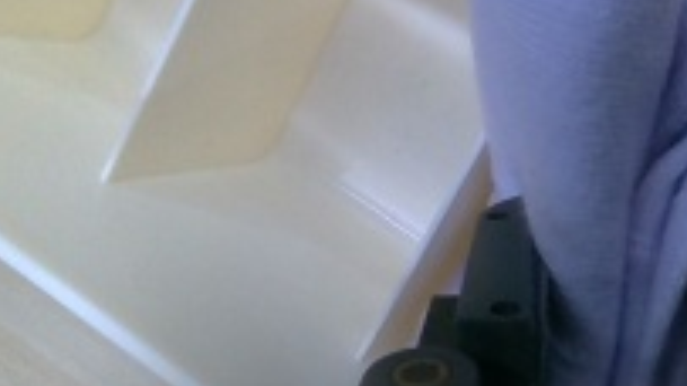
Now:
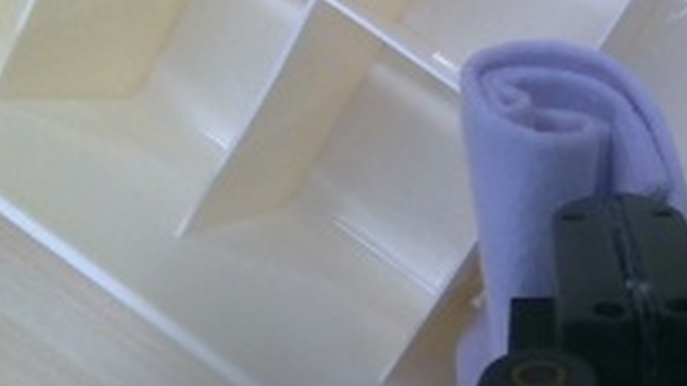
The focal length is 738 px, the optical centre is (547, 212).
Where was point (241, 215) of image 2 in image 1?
[199, 161]
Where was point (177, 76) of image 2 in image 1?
[138, 11]
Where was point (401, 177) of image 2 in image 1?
[399, 116]
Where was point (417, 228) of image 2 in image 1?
[421, 178]
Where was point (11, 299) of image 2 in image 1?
out of view
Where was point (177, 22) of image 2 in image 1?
out of view
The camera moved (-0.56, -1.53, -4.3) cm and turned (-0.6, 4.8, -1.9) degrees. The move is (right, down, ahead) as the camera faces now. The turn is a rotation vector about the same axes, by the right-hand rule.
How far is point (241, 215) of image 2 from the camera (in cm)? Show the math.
In image 1: (199, 161)
Lens distortion: small
Corrected for the turn = (199, 161) rotated by (0.6, -4.8, 1.9) degrees = (122, 138)
Shift in x = 122 − 241 = -119 px
Pixels from centre = 122 − 547 = -425 px
Depth = (focal length × move right − pixels from centre × move ahead) ÷ shift = (738 × (-0.56) − (-425) × (-4.3)) ÷ (-119) = (-413.28 − 1827.5) ÷ (-119) = -2240.78 ÷ (-119) = 18.8 cm
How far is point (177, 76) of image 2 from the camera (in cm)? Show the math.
In image 1: (138, 11)
Lens distortion: small
Corrected for the turn = (138, 11) rotated by (0.6, -4.8, 1.9) degrees = (59, -23)
Shift in x = 59 − 177 = -118 px
Pixels from centre = 59 − 547 = -488 px
Depth = (focal length × move right − pixels from centre × move ahead) ÷ shift = (738 × (-0.56) − (-488) × (-4.3)) ÷ (-118) = (-413.28 − 2098.4) ÷ (-118) = -2511.68 ÷ (-118) = 21.3 cm
